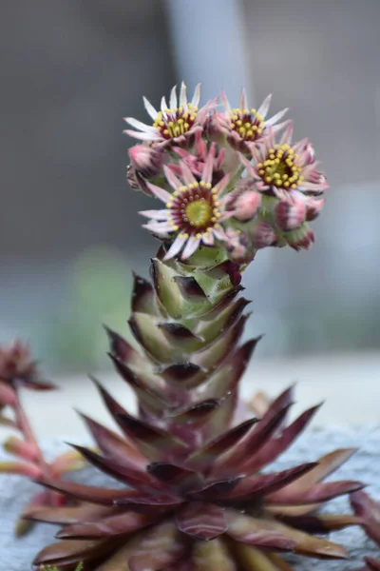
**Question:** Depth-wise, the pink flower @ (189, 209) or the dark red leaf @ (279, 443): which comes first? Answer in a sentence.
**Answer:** The nearer one is the pink flower.

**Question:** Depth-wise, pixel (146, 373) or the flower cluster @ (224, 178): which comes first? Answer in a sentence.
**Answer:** The nearer one is the flower cluster @ (224, 178).

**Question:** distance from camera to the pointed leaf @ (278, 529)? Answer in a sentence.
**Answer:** The pointed leaf @ (278, 529) sits about 29.7 centimeters away.

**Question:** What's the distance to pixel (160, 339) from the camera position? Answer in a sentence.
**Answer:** Its depth is about 29.5 centimeters.

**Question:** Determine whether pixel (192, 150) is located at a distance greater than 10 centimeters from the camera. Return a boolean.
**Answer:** true

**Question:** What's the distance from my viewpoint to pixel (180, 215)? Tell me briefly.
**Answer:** Somewhere near 26.5 centimeters.

